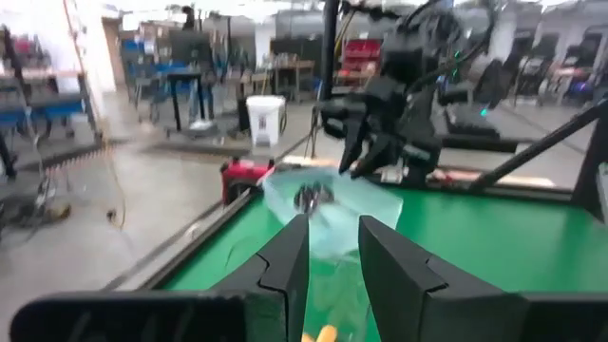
Query: Camera-to-spot at (248,154) range? I need it in feet.
Result: I'd estimate 13.7 feet.
Query: Based on this photo, what's the distance between the spot at (161,43) and the spot at (553,188)? I need it in feet.
Result: That's roughly 20.2 feet.
Query: depth of the spot at (553,188)
I need it in feet.
Result: It's roughly 2.5 feet from the lens.
Query: is the spot at (489,241) more distant from the lens than the spot at (276,74)
(yes/no)
Result: no
Query: What depth would a depth sensor at the camera report for the spot at (298,29)? I need it in feet.
Result: About 19.3 feet from the camera.
Query: Looking at this photo, what's the depth of the spot at (161,43)? I need it in feet.
Result: 17.9 feet, roughly.
